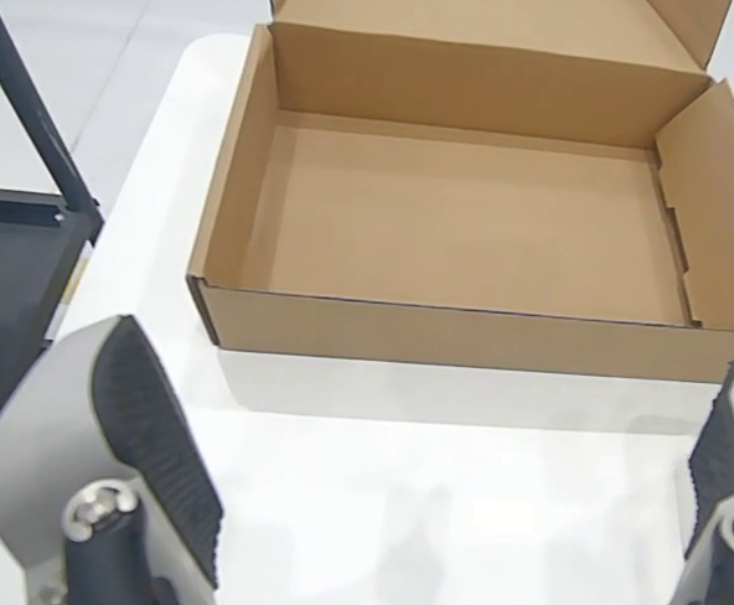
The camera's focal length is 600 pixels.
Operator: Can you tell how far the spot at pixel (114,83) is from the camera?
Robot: Roughly 134.9 centimetres.
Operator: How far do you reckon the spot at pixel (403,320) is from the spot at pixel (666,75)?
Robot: Estimated: 27.0 centimetres.
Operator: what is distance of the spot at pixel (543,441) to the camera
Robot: Looks like 32.1 centimetres.
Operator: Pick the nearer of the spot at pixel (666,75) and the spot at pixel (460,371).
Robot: The spot at pixel (460,371), by the look of it.
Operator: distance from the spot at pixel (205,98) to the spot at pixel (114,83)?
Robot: It's about 104.1 centimetres.
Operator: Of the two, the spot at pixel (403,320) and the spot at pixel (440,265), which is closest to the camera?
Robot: It looks like the spot at pixel (403,320) is nearer.
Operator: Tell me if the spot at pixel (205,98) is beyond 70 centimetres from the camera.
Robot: no
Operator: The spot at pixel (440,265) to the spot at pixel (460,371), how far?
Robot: My estimate is 7.5 centimetres.
